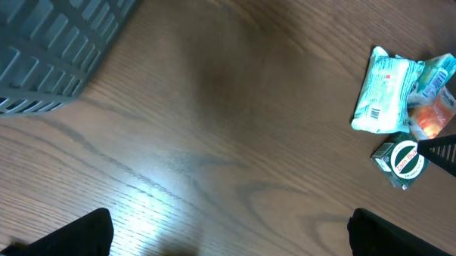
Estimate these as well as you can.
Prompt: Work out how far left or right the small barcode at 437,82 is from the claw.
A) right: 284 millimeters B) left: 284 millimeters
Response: A)

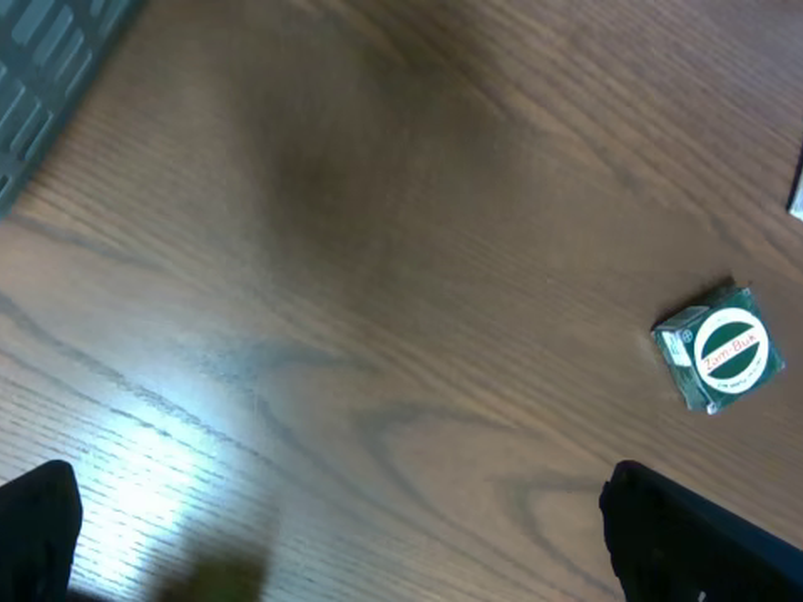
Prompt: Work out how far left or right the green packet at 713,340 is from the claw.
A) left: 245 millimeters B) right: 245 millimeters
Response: B)

